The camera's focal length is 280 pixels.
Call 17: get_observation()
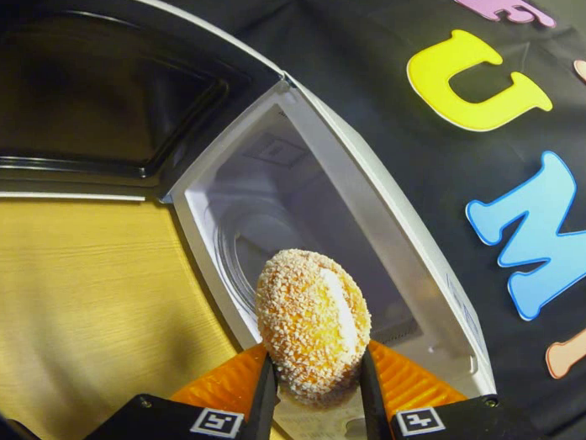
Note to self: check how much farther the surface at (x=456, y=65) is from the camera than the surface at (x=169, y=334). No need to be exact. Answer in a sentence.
The surface at (x=456, y=65) is more remote from the camera than the surface at (x=169, y=334) by 20cm.
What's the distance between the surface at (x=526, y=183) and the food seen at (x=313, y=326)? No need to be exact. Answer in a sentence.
The segment joining the surface at (x=526, y=183) and the food seen at (x=313, y=326) has a length of 59cm.
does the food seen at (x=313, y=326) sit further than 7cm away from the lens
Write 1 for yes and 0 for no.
1
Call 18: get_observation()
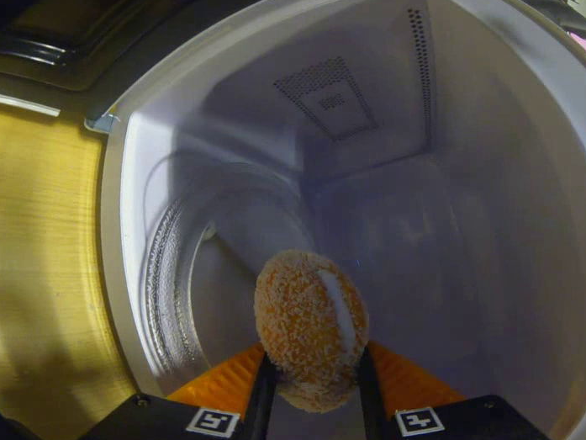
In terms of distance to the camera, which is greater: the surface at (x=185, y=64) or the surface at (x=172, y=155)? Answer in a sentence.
Between the surface at (x=185, y=64) and the surface at (x=172, y=155), the object deeper in the scene is the surface at (x=172, y=155).
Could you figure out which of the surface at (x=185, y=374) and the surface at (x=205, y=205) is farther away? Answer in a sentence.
Between the surface at (x=185, y=374) and the surface at (x=205, y=205), the greater distance from the camera belongs to the surface at (x=205, y=205).
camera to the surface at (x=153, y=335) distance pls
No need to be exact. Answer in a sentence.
The surface at (x=153, y=335) appears at a camera distance of 11cm.
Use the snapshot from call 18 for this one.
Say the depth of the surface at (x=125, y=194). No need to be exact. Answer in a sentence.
The distance from the camera to the surface at (x=125, y=194) is 12cm.
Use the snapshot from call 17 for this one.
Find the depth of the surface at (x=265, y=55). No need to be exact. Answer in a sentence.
The surface at (x=265, y=55) is at a depth of 59cm.
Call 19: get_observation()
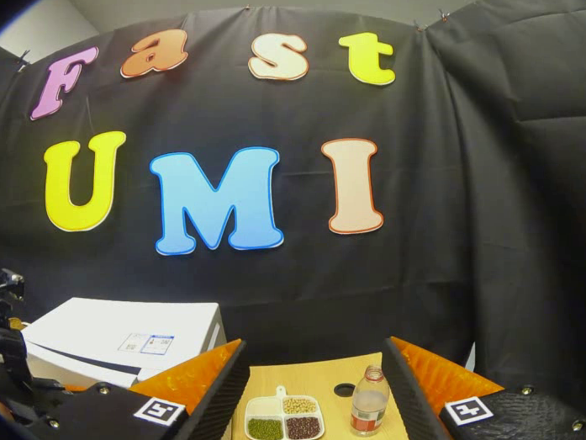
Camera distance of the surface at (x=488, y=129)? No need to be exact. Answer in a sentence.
The camera sees the surface at (x=488, y=129) at a depth of 56cm.
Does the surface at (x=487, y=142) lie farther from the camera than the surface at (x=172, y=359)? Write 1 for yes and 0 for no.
1
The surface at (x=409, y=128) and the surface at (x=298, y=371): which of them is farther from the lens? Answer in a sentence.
Of the surface at (x=409, y=128) and the surface at (x=298, y=371), the one with the larger depth is the surface at (x=409, y=128).
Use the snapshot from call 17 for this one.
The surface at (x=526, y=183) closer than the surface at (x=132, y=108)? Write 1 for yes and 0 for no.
0
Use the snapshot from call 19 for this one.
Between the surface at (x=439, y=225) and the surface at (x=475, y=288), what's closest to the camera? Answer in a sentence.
Of the surface at (x=439, y=225) and the surface at (x=475, y=288), the one in front from the camera's view is the surface at (x=475, y=288).
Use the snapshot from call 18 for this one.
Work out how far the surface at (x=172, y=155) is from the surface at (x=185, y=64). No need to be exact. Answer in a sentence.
In the real scene, the surface at (x=172, y=155) and the surface at (x=185, y=64) are separated by 6cm, point to point.
